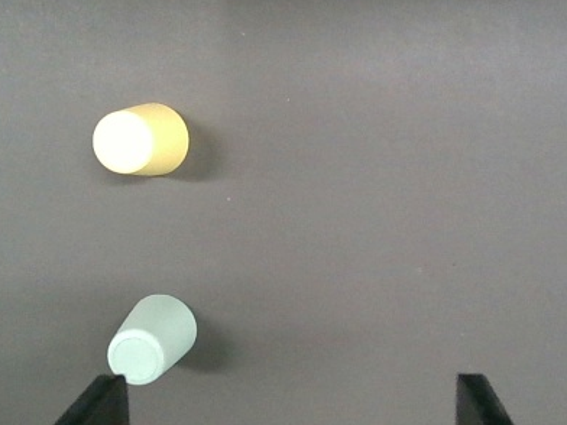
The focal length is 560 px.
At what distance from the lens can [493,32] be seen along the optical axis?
1.799ft

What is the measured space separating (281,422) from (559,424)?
310mm

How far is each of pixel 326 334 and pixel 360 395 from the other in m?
0.080

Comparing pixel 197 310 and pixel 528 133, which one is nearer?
pixel 528 133

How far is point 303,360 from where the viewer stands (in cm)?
62.2

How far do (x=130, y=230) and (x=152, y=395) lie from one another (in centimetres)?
19.0

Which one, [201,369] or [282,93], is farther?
[201,369]

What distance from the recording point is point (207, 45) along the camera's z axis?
0.577 metres

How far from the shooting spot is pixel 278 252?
60.5cm

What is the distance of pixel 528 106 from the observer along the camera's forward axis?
557mm

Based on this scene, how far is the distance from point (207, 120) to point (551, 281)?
40.4 cm

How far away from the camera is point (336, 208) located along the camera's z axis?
0.591 meters

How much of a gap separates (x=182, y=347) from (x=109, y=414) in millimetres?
463

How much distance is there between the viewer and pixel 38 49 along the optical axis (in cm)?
59.4

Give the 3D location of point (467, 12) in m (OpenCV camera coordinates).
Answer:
(0.186, -0.202, 0.548)

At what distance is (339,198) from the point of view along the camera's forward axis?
590 millimetres

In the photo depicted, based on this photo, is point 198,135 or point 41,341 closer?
point 198,135

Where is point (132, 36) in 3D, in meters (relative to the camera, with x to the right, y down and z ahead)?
(-0.156, -0.182, 0.583)

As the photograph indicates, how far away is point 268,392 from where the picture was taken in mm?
632

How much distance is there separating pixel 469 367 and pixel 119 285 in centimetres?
39.4

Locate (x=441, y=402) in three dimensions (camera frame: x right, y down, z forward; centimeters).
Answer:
(17.6, 21.1, 61.5)
